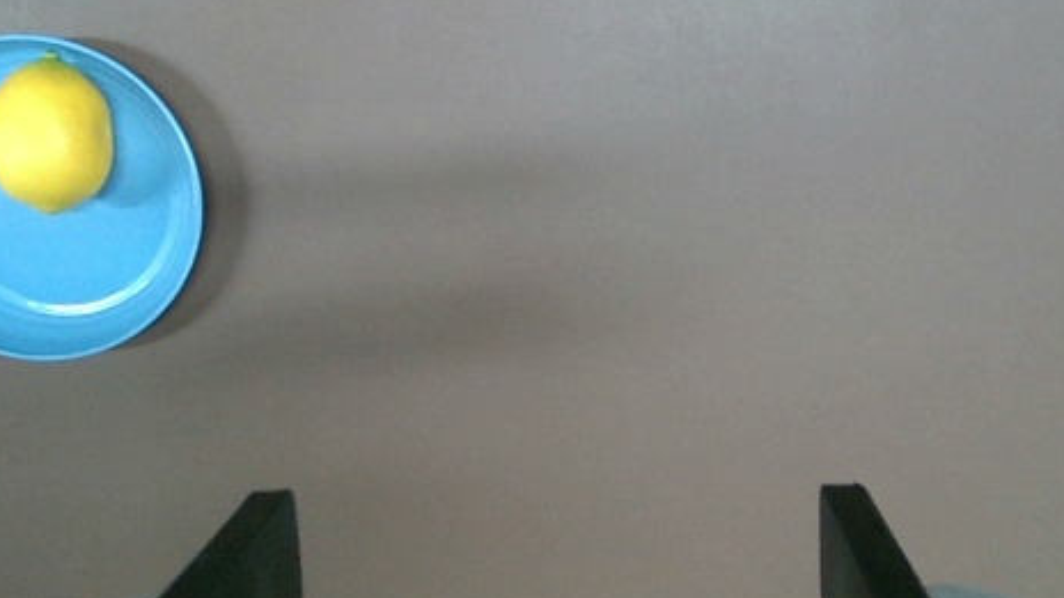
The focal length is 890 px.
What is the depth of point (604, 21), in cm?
55.1
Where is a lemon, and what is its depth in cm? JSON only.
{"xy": [47, 127], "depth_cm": 48.8}
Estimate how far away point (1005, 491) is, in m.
0.604
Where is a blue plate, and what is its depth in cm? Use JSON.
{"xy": [26, 285], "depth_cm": 55.4}
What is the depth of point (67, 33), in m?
0.542
